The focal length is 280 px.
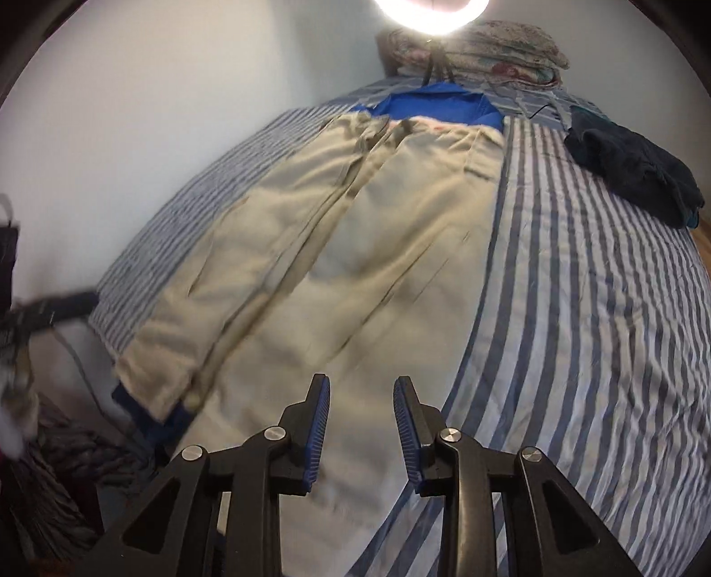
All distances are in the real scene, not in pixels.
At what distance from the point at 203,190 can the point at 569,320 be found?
0.570m

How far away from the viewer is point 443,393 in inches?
6.29

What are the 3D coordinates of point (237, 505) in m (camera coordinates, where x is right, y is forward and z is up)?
(-0.027, 0.044, -0.048)

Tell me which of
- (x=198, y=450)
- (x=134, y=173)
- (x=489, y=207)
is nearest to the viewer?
(x=198, y=450)

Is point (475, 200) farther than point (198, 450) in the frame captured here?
Yes

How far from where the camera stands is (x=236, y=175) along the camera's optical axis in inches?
17.40

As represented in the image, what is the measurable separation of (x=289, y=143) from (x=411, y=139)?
0.931ft

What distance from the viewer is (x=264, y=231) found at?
30.2cm

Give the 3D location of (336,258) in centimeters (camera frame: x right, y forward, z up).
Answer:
(-1.8, 25.5, 2.8)

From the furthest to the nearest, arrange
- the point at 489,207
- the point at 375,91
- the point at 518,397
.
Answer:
the point at 375,91, the point at 489,207, the point at 518,397

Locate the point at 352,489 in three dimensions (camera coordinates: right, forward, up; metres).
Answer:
(-0.002, 0.131, -0.117)

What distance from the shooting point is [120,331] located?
266 mm

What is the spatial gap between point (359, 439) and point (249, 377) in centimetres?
9.4

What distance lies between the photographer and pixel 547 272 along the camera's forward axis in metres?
0.202

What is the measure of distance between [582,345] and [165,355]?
361 mm

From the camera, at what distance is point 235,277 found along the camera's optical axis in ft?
0.877

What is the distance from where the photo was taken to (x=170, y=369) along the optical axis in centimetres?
20.1

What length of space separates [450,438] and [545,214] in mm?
285

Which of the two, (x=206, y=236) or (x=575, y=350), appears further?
(x=206, y=236)

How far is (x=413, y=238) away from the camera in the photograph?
24.3 centimetres

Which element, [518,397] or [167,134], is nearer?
[518,397]

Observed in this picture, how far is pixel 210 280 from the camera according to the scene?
26.9 centimetres

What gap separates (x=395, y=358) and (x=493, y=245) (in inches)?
5.59
